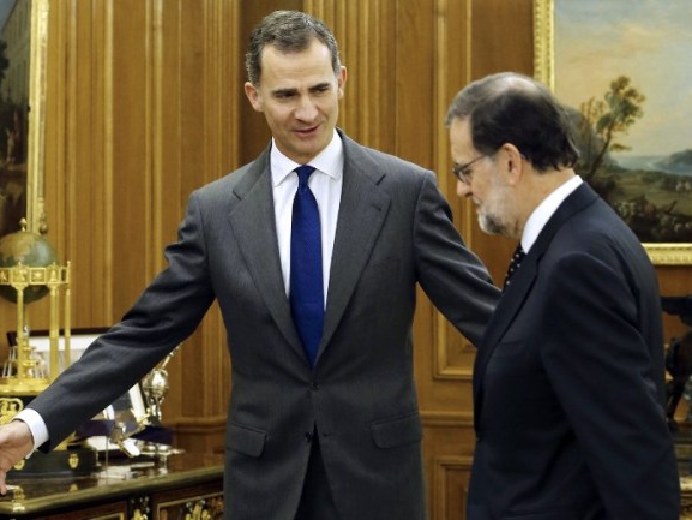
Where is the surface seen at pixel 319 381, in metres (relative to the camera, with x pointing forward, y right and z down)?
(6.08, -0.07, 0.30)

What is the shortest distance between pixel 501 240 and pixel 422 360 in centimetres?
72

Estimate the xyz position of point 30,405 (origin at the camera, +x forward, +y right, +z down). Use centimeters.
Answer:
(621, -81, 37)

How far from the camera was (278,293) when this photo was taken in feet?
20.0

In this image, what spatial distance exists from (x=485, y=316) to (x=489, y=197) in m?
1.61

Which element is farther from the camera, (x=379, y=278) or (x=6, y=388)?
(x=6, y=388)

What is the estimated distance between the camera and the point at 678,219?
10.9 m

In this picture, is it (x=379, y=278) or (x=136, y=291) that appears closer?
(x=379, y=278)

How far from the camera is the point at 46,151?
9801 mm

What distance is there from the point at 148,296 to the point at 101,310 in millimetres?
4058

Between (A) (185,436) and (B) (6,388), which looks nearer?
(B) (6,388)

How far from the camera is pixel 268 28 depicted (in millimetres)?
6358

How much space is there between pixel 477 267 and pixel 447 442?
201 inches

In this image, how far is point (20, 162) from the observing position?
950 centimetres

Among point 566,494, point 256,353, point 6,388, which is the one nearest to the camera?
point 566,494

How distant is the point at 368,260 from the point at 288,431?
0.48 meters

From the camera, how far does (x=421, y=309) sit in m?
11.4

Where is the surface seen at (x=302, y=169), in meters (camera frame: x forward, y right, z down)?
(6.31, -0.11, -0.23)

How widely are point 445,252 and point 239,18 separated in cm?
565

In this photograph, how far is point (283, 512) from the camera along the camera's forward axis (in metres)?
6.05

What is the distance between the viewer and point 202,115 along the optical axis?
11.3 m

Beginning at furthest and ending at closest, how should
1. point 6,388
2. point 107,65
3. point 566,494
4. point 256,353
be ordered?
1. point 107,65
2. point 6,388
3. point 256,353
4. point 566,494

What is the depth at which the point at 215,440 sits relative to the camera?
1144 centimetres
